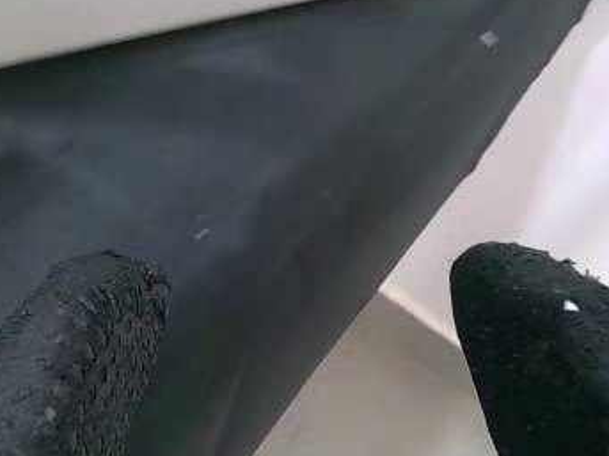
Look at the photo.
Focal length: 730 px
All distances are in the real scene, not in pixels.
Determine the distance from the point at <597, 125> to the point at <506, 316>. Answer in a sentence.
The 3D distance between the point at <597, 125> and the point at <506, 316> comes to 72.5 centimeters.
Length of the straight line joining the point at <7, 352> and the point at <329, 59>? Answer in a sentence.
A straight line from the point at <7, 352> to the point at <329, 59> would be 17.2 centimeters long.
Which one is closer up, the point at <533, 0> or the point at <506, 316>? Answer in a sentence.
The nearer to the camera, of the point at <533, 0> and the point at <506, 316>, is the point at <506, 316>.
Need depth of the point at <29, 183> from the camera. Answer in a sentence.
From the lens, the point at <29, 183> is about 14.7 centimeters away.
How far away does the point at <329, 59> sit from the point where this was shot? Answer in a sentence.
The image puts the point at <329, 59> at a depth of 22.1 centimeters.
